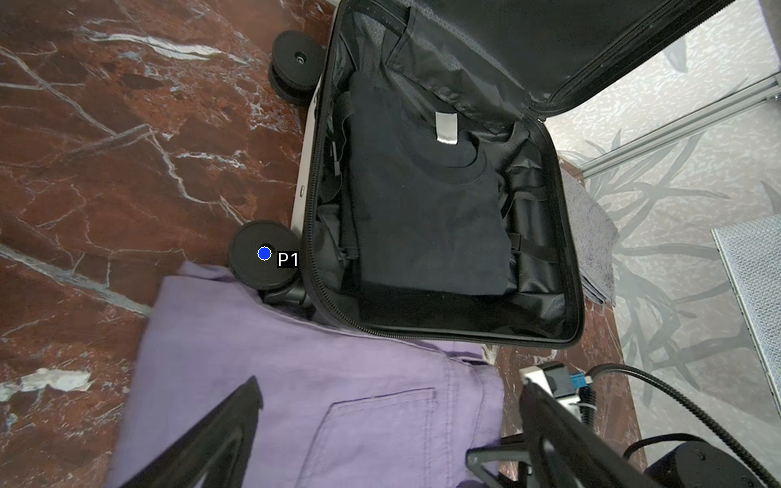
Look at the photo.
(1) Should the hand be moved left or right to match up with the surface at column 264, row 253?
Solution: left
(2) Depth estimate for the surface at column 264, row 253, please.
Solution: 22.9 centimetres
